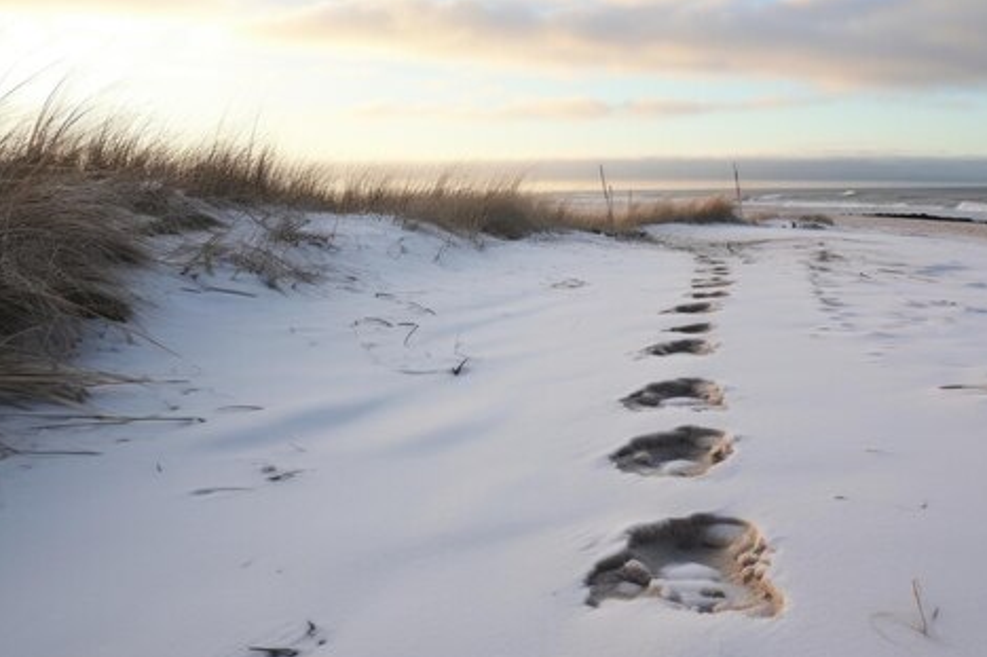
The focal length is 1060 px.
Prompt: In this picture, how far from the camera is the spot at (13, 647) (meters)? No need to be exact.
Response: 1.36 m

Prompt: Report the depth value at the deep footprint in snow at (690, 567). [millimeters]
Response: 1538 mm

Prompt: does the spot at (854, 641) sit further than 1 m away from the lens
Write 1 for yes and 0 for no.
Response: 1

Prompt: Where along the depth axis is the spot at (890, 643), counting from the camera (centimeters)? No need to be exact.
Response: 129 cm

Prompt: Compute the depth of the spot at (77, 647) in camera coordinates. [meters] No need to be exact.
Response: 1.36 m

